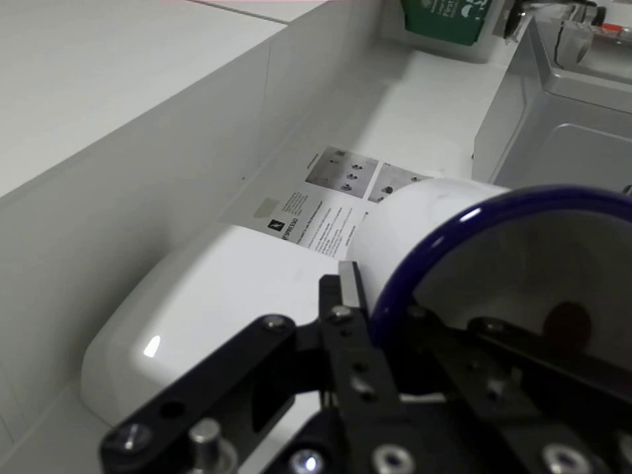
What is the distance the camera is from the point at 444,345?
11.4 centimetres

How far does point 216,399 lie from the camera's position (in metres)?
0.094

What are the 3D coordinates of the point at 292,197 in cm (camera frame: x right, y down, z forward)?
(-4.6, -7.5, 85.1)

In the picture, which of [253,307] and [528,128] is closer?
[253,307]

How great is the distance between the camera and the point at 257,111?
767 millimetres

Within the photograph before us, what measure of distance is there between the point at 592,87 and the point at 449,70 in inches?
42.02

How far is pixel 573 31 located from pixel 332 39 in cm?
49.4

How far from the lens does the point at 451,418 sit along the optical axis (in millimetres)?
96

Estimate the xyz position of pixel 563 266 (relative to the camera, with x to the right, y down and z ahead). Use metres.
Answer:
(0.090, 0.011, 0.175)

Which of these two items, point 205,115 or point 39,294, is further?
point 205,115

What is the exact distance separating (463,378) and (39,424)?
0.493 meters

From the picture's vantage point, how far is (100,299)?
0.474 m

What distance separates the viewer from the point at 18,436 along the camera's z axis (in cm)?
41.8

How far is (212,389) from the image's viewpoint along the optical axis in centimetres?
9.6

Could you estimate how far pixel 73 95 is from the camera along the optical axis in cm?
41.7

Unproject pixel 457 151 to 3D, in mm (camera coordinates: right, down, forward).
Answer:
(337, -205, 1128)

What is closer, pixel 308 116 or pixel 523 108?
pixel 523 108

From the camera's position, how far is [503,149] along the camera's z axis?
0.744 meters

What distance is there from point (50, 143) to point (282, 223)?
46.8cm

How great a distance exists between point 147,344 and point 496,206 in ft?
1.189

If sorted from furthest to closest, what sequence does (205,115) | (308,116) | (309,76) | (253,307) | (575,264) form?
(308,116), (309,76), (205,115), (253,307), (575,264)

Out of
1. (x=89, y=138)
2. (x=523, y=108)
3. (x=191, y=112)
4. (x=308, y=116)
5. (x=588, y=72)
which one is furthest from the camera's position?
(x=308, y=116)

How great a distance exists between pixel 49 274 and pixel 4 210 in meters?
0.092
